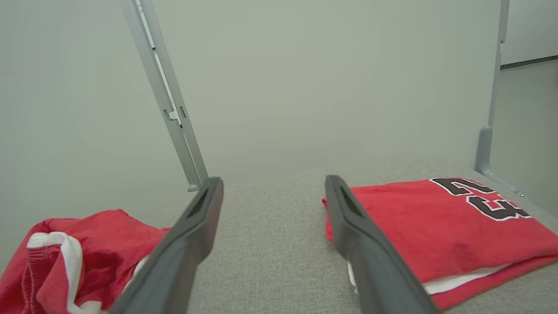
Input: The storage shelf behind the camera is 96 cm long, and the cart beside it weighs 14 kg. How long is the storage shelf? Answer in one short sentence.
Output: The storage shelf is 96 cm long.
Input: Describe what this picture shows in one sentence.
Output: Two dark gripper fingers reach over a grey surface with a crumpled red garment on the left and a folded red garment with black numbers on the right.
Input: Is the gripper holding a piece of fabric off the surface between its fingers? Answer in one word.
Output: No
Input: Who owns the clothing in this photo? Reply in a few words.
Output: Can't tell from the photo.
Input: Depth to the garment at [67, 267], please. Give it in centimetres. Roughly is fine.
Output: 19 cm.
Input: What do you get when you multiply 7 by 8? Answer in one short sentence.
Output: Multiplying 7 by 8 gives 56.
